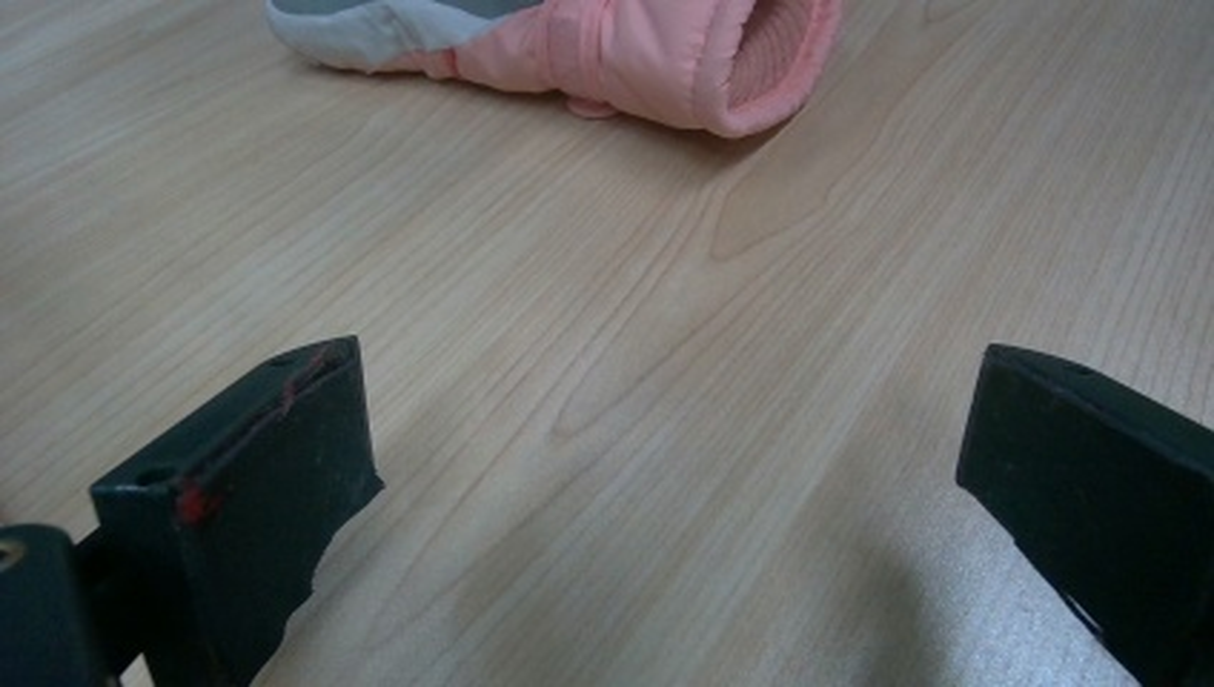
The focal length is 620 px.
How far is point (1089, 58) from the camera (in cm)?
18.3
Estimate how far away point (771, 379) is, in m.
0.130
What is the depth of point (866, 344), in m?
0.132
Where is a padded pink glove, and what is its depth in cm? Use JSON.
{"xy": [697, 64], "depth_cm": 15.1}
